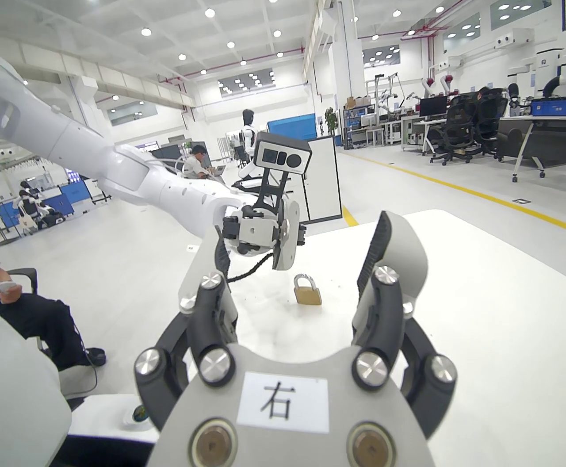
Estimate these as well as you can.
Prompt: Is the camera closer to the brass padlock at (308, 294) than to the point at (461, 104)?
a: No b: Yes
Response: b

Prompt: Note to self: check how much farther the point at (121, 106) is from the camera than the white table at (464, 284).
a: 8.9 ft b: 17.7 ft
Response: b

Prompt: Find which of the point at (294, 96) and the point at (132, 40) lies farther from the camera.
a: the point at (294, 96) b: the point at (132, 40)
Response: a

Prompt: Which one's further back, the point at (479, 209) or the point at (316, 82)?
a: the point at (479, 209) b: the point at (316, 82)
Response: b

